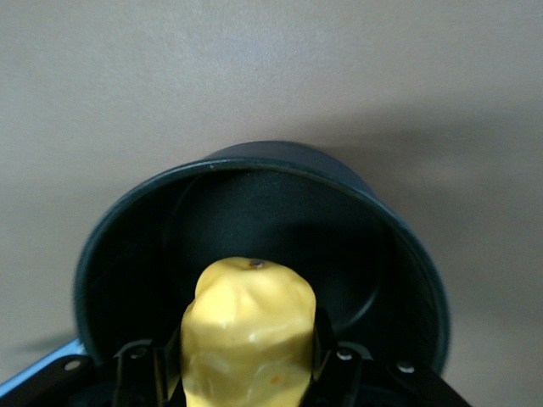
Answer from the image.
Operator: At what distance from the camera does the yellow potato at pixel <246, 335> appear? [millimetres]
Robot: 123 mm
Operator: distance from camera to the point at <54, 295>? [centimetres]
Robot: 26.4 cm
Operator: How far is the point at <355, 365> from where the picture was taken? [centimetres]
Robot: 10.8 cm
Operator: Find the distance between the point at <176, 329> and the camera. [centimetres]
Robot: 13.5 cm
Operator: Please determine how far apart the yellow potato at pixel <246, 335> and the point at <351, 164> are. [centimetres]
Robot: 12.4 cm
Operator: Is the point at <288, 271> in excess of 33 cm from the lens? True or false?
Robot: false
